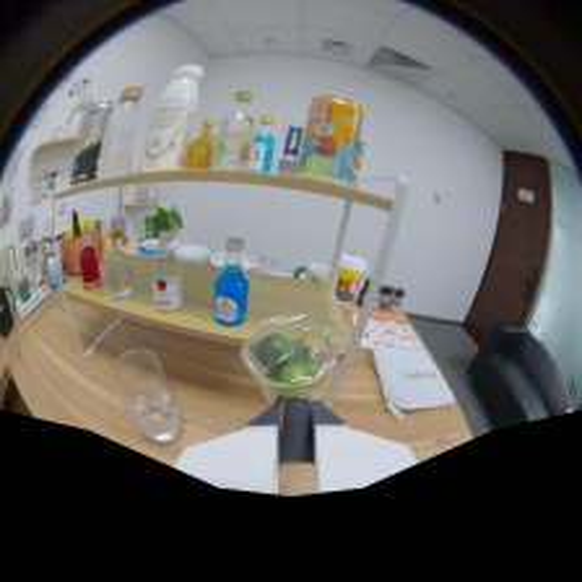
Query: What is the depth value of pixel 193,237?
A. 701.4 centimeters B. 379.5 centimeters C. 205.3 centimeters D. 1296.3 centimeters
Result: C. 205.3 centimeters
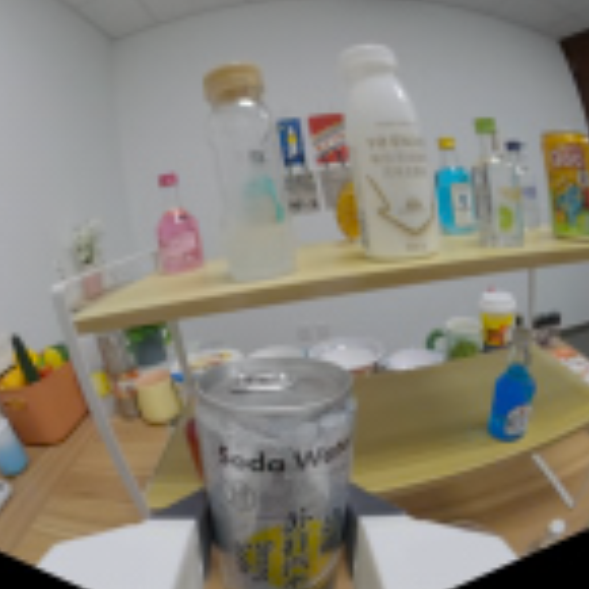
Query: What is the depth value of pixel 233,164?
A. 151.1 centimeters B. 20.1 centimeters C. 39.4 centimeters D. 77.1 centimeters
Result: B. 20.1 centimeters
